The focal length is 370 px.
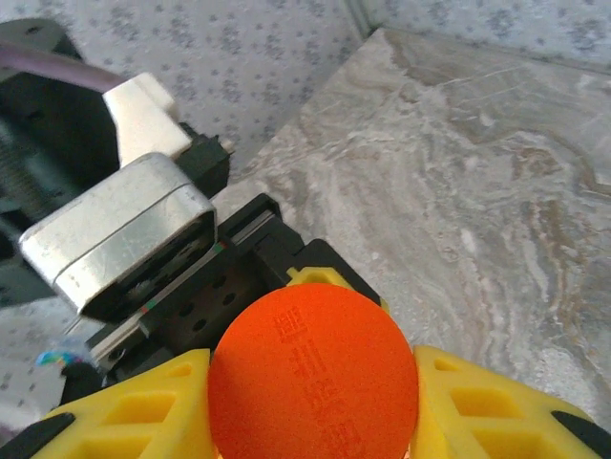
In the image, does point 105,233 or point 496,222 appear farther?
point 496,222

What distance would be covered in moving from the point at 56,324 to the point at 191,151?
2.787 feet

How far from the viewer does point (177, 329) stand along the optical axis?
14.7 centimetres

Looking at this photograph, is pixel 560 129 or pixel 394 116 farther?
pixel 394 116

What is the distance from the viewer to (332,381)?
0.078 meters

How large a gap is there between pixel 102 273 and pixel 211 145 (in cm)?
4.8

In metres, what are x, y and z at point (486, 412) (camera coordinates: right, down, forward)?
(0.033, 0.033, 0.067)

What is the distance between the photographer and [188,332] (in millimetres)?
152

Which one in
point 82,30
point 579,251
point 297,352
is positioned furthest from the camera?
point 82,30

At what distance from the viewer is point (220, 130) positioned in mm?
740

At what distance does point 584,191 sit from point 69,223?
465mm

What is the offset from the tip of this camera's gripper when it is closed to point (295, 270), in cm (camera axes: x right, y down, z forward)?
(-0.6, -1.9, 5.7)

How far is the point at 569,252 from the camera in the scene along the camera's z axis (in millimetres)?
371

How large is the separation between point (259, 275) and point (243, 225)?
0.078 ft

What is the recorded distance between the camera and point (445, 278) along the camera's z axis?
42.3cm

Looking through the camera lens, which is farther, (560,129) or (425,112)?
(425,112)

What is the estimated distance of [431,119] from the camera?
0.546 m

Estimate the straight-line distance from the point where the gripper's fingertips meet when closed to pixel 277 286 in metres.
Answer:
0.066

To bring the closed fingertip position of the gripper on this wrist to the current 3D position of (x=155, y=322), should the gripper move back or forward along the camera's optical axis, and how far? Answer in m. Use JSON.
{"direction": "forward", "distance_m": 0.046}

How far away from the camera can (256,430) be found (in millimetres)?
75

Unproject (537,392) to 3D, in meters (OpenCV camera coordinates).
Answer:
(0.043, 0.030, 0.069)

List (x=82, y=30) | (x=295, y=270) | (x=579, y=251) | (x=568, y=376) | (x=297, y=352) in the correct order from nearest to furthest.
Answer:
(x=297, y=352), (x=295, y=270), (x=568, y=376), (x=579, y=251), (x=82, y=30)

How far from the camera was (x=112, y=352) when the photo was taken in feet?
0.457

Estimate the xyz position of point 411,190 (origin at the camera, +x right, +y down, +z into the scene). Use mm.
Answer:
(142, -53, 504)

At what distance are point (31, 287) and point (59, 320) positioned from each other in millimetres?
692

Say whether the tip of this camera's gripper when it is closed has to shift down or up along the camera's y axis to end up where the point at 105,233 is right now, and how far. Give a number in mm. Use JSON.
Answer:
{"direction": "up", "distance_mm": 35}

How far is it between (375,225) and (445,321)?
0.160 metres
